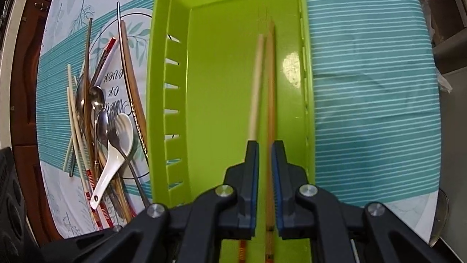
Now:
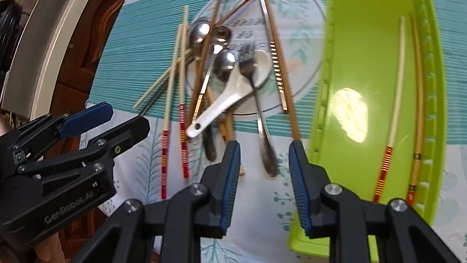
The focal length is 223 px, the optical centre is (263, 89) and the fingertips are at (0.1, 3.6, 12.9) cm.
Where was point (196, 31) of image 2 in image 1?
[79, 92]
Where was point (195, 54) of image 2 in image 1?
[83, 118]
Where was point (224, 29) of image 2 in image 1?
[96, 90]
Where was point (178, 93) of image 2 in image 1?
[82, 159]
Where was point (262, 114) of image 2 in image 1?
[138, 181]
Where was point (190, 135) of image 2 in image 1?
[93, 207]
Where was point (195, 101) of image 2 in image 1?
[94, 168]
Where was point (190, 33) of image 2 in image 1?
[75, 96]
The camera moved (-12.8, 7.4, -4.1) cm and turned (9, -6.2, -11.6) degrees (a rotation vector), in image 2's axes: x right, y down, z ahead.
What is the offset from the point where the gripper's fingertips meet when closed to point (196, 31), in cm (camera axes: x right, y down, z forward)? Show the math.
In image 1: (79, 92)
Lens distortion: too large to triangulate
Estimated depth ≈ 29.0 cm
Right of the camera ≈ -9.3 cm
Down from the camera ≈ -8.0 cm
From the fingertips = (right, down, depth) - fingertips = (-9.3, -8.0, 29.0) - (0.1, 3.6, 12.9) = (-9.4, -11.6, 16.1) cm
Would the fingertips close on that exact spot? no
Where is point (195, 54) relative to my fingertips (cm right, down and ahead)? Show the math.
In image 1: (83, 118)
Lens distortion: too large to triangulate
Estimated depth ≈ 28.1 cm
Right of the camera ≈ -9.0 cm
Down from the camera ≈ -4.6 cm
From the fingertips = (right, down, depth) - fingertips = (-9.0, -4.6, 28.1) - (0.1, 3.6, 12.9) = (-9.1, -8.2, 15.2) cm
Would the fingertips close on that exact spot? no
